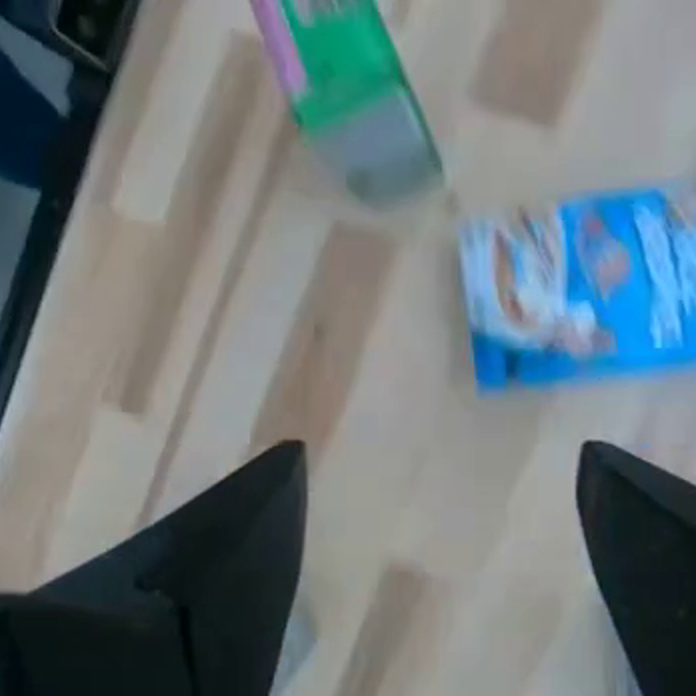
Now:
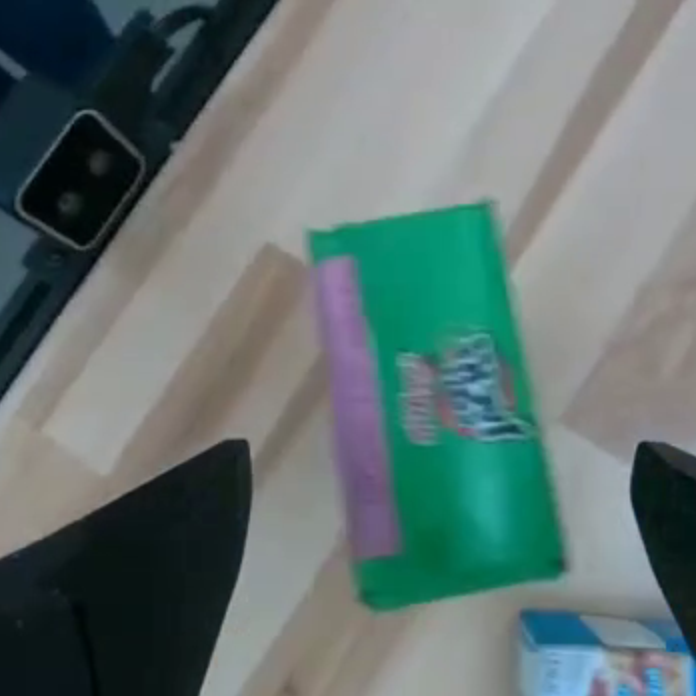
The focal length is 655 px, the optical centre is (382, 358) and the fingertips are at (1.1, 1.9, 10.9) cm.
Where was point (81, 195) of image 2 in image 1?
[91, 17]
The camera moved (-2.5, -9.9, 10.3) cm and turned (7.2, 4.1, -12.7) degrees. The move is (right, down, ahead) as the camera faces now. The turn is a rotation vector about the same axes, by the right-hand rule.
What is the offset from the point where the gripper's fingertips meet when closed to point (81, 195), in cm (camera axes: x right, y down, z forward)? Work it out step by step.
Same point in image 1: (91, 17)
Lens distortion: small
Without the rotation = (91, 17) rotated by (-7.2, -4.1, 12.7) degrees = (125, 49)
Disparity in y = 49 - 195 = -146 px
Pixels from centre = 49 - 358 = -309 px
Depth = (focal length · move down - pixels from centre · move ahead) / disparity = (655 · (-9.9) - (-309) · 10.3) / (-146) = (-6484.5 - (-3182.7)) / (-146) = -3301.8 / (-146) = 22.6 cm
Right of the camera = (x - centre x) · depth / focal length = (81 - 382) · 22.6 / 655 = -10.4 cm
Down from the camera = (y - centre y) · depth / focal length = (195 - 358) · 22.6 / 655 = -5.6 cm
From the fingertips = (right, down, depth) - fingertips = (-10.4, -5.6, 22.6) - (1.1, 1.9, 10.9) = (-11.5, -7.5, 11.7) cm
Is that point where the fingertips would close? no
